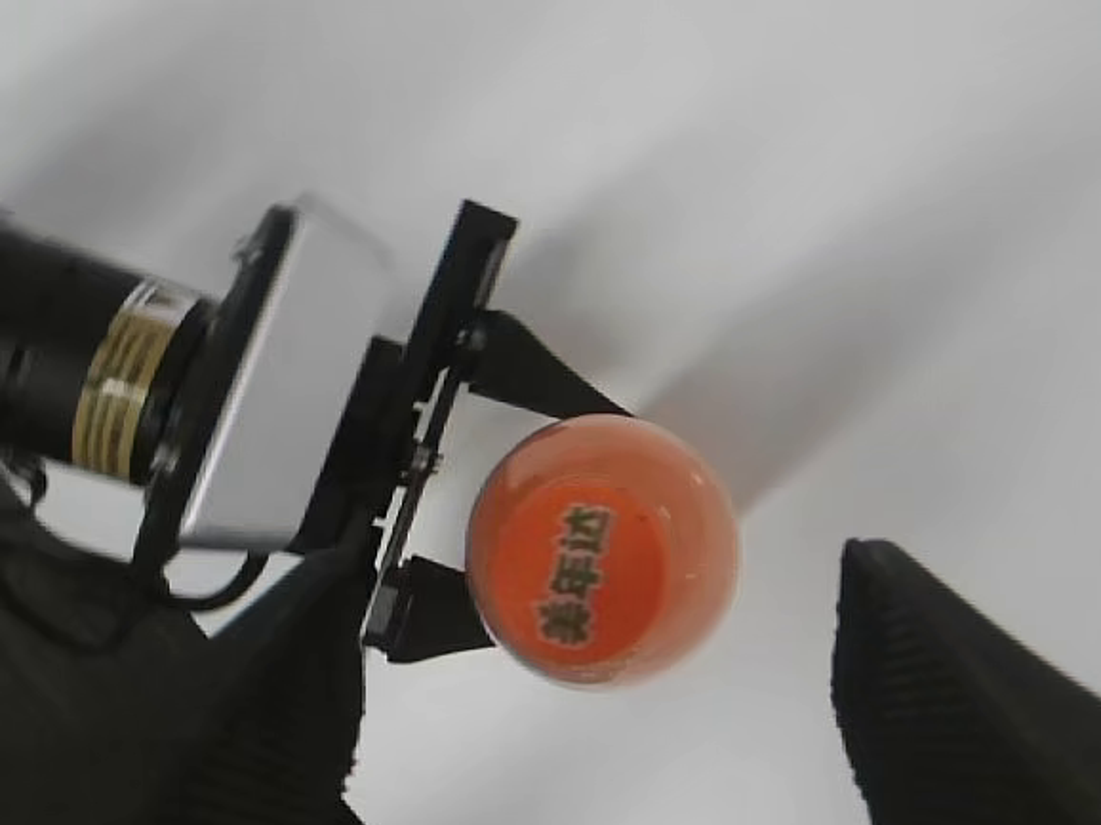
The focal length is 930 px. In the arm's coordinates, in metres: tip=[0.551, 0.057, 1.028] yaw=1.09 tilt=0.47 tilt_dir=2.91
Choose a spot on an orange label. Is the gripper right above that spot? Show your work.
Orange label: at (581, 563)
Spot straight below the gripper: (624, 586)
Offset right in the picture ~ -0.006 m
Offset up in the picture ~ 0.003 m
Picture right, in the arm's axes = (cos(yaw), sin(yaw)) = (cos(1.09), sin(1.09)) = (0.462, 0.887)
Picture up, in the arm's axes = (-sin(yaw), cos(yaw)) = (-0.887, 0.462)
Move = offset right * picture right + offset up * picture up = -0.006 * (0.462, 0.887) + 0.003 * (-0.887, 0.462) = (-0.005, -0.004) m
New position = tip + move = (0.551, 0.057) + (-0.005, -0.004) = (0.546, 0.053) m
Length of the move = sqrt((-0.005)**2 + (-0.004)**2) = 0.006 m
Lined up (within 0.02 m)? 0.006 < 0.02, so yes
